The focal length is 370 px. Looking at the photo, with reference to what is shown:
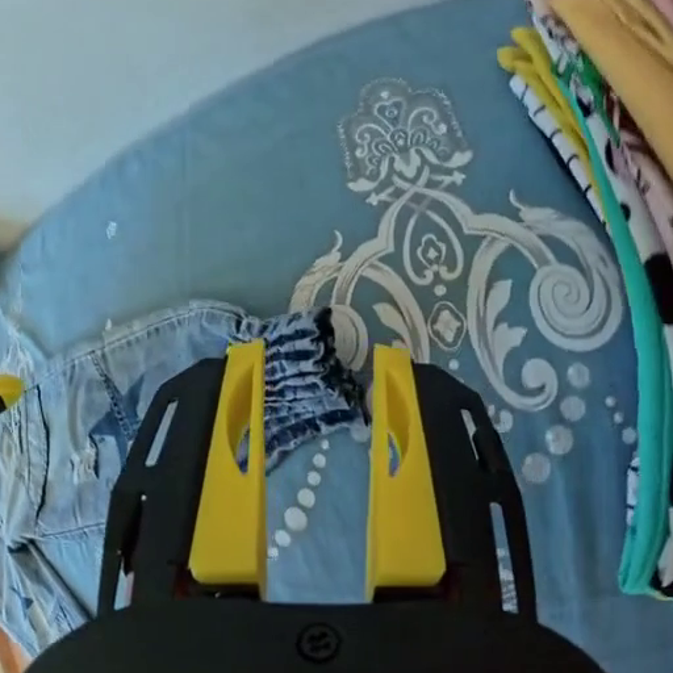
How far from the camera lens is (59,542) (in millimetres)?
376

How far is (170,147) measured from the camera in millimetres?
389

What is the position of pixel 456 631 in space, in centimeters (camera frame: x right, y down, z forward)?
(1.9, 4.5, 4.4)

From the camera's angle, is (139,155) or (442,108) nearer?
(442,108)

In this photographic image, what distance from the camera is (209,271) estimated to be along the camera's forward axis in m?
0.326

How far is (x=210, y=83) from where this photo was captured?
1.195 feet

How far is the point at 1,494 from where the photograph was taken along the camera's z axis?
45.6 centimetres

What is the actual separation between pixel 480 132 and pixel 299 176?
0.155 meters

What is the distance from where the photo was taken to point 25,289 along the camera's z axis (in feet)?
1.694

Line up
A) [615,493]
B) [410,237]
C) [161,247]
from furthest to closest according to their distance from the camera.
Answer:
[161,247] → [410,237] → [615,493]

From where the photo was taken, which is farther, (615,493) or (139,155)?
(139,155)

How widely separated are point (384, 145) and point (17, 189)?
2.066 ft

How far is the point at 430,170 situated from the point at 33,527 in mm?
676

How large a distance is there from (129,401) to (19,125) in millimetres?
436

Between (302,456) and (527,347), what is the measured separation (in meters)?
0.175

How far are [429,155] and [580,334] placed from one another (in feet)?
0.555

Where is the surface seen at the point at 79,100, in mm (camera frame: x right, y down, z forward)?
(-323, -311, 346)

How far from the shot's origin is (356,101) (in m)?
0.296

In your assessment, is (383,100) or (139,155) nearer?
(383,100)

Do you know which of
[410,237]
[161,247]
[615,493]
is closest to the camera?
[615,493]

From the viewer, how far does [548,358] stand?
21.0 centimetres

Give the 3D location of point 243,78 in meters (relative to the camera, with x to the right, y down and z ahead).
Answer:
(-0.103, -0.302, 0.361)

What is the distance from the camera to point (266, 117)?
1.096ft
